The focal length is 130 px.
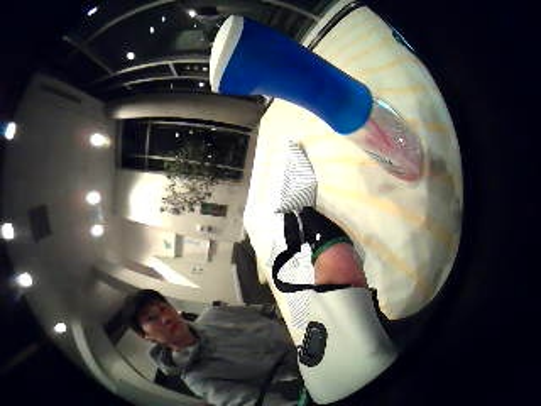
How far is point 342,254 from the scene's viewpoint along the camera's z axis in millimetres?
166

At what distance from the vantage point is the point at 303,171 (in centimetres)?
35.1

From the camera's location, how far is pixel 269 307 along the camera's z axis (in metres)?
0.569

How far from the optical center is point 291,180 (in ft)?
1.290

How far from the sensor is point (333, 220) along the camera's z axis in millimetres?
243

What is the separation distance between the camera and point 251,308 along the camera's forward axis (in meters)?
0.578

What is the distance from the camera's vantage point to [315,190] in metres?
0.317
